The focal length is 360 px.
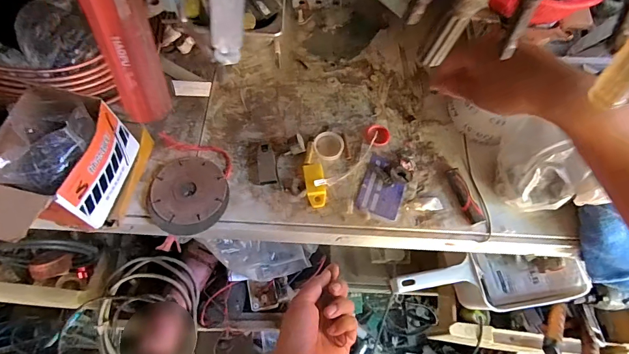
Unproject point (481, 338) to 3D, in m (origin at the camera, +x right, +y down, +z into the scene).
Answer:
(0.313, 0.302, 0.683)

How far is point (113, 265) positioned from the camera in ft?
2.437

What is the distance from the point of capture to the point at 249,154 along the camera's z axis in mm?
504

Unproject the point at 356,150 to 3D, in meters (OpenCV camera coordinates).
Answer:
(0.059, -0.037, 0.508)

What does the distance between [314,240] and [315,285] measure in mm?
71

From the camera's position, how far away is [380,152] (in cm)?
51.1

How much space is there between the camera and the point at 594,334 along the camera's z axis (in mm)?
636

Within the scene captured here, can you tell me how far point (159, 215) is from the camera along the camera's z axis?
0.451 m

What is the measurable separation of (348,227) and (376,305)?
0.893 metres

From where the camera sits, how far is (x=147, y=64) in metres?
0.142

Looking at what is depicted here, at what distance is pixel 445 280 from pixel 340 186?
29.8cm

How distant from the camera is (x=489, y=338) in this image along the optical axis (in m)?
0.682

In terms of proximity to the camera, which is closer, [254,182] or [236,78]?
[254,182]

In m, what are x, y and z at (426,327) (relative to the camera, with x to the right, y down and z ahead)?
(0.388, 0.524, 1.266)

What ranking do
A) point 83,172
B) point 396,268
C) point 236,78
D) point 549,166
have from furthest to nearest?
point 396,268 → point 236,78 → point 549,166 → point 83,172

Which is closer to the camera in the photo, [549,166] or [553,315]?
[549,166]

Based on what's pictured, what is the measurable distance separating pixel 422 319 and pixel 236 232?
3.355ft

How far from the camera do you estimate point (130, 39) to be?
0.131 metres

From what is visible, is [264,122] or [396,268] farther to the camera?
[396,268]

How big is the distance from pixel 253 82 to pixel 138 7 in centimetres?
43.8

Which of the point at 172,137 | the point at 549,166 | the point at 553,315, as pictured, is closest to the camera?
the point at 549,166

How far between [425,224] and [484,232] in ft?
0.252

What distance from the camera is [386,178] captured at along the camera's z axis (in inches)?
19.00
